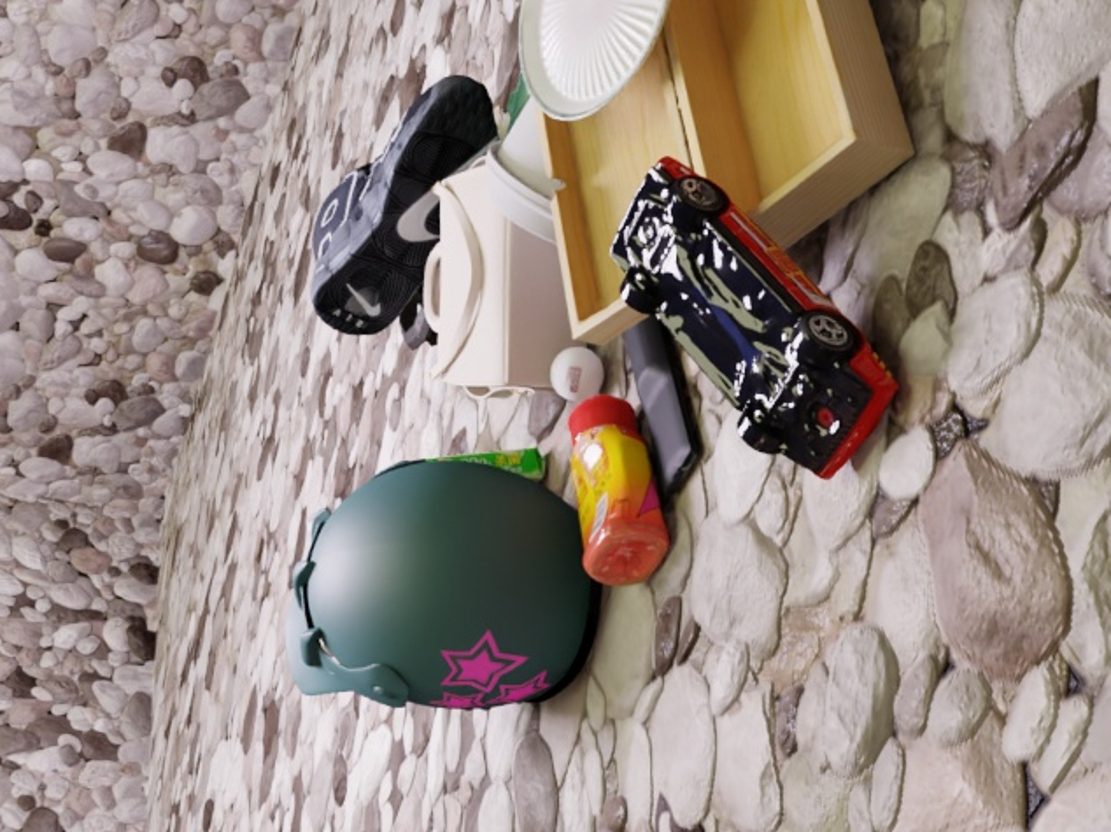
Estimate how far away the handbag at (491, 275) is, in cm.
130.5
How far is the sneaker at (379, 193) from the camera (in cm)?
143.3
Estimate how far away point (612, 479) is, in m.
1.06
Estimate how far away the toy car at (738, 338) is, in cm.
86.2
